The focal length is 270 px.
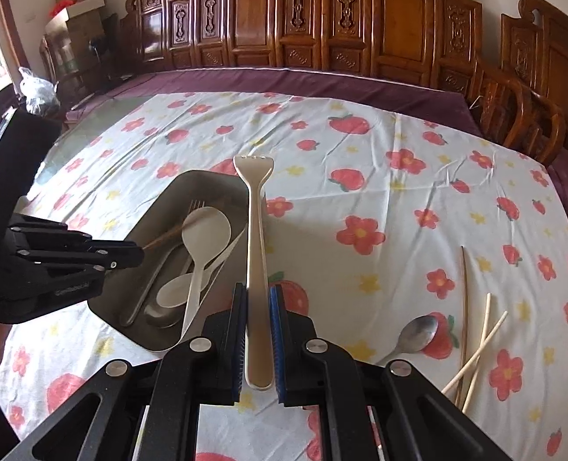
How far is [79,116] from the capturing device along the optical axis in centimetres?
105.5

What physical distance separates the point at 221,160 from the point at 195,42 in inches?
49.02

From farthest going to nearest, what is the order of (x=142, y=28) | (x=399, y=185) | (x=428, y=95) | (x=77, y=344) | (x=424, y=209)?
(x=142, y=28), (x=428, y=95), (x=399, y=185), (x=424, y=209), (x=77, y=344)

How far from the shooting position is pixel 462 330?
221 mm

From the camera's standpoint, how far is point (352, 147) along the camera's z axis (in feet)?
1.396

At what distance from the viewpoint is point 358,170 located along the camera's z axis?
15.23 inches

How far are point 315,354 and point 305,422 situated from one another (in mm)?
163

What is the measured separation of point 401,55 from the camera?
0.874 meters

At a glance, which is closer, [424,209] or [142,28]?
[424,209]

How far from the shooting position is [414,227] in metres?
0.311

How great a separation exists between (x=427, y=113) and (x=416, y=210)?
616 mm

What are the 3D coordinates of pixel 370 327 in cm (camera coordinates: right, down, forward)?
(8.3, 9.2, 23.7)

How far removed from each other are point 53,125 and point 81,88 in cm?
180.7

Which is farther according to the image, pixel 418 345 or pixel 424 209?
pixel 424 209

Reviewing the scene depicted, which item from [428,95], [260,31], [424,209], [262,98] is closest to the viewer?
[424,209]

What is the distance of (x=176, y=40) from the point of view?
3.922 ft

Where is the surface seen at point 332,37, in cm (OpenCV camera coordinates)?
(23.2, -82.8, 94.1)

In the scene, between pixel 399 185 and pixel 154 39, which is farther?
pixel 154 39

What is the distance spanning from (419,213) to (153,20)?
1.790 meters

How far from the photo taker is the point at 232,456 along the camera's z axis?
163mm

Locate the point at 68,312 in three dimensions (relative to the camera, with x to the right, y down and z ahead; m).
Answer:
(-0.265, 0.105, 0.248)

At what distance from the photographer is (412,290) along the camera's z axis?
25.8cm

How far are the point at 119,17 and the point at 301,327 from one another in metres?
2.189
